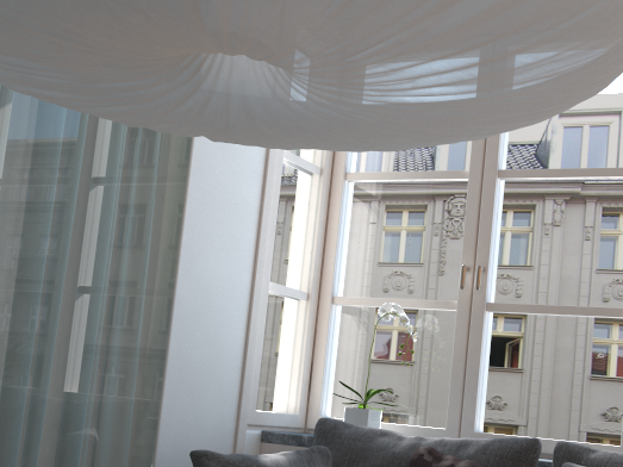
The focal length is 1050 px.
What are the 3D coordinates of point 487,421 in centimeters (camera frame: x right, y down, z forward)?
(1053, 1122, 6190)

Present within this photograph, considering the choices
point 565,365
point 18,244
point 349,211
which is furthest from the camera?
point 565,365

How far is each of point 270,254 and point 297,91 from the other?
87.0 inches

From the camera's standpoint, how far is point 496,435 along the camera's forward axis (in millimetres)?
3916

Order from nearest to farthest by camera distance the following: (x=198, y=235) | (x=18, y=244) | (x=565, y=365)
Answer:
1. (x=18, y=244)
2. (x=198, y=235)
3. (x=565, y=365)

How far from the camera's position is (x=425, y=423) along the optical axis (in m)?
63.8

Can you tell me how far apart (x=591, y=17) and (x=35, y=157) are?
1.93 m

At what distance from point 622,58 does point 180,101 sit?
0.81 m

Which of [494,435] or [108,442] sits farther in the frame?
[494,435]

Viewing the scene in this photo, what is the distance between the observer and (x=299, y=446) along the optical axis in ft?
13.0

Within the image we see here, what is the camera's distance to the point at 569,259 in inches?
2411

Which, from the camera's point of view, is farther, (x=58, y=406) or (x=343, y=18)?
(x=58, y=406)

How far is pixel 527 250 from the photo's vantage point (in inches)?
2469

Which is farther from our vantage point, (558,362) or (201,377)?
(558,362)

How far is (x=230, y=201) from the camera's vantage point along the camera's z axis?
12.8 feet

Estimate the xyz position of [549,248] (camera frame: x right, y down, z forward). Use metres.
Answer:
(14.20, 0.87, 62.01)

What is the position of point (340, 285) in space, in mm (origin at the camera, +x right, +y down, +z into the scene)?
(1149, 2080, 42121)

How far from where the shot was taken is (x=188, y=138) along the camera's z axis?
145 inches

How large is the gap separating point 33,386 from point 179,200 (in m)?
0.86

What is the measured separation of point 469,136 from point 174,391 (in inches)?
73.1

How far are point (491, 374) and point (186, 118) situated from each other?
61.9 metres

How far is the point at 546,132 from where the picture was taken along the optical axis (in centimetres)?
6303

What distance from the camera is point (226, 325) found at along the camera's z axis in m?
3.88
